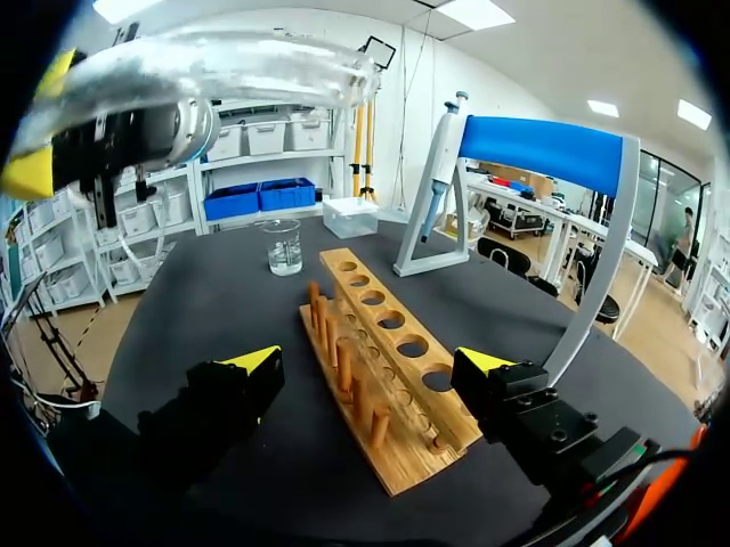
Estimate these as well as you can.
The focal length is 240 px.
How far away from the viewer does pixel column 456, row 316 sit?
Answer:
30.8 cm
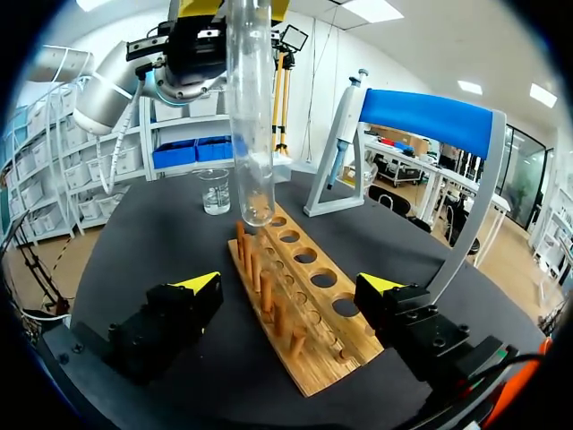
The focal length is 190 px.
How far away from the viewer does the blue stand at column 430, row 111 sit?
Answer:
17.6 cm
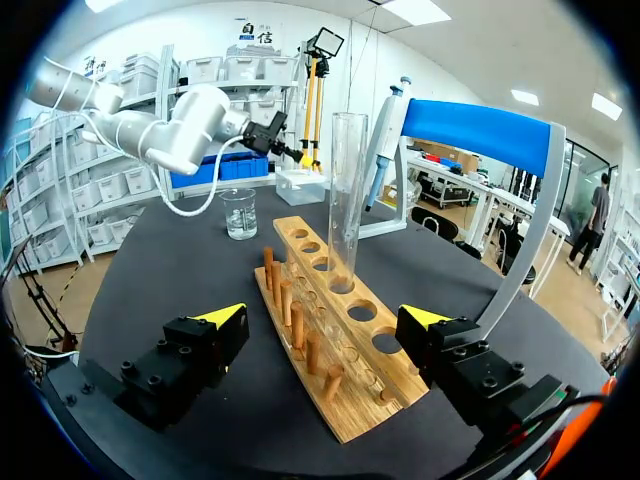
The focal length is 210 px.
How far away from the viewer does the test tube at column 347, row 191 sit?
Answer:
12.1 cm
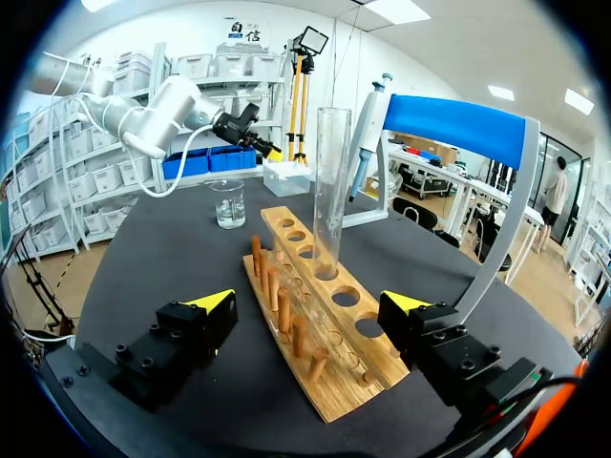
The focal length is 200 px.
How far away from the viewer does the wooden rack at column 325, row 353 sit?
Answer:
10.8 cm
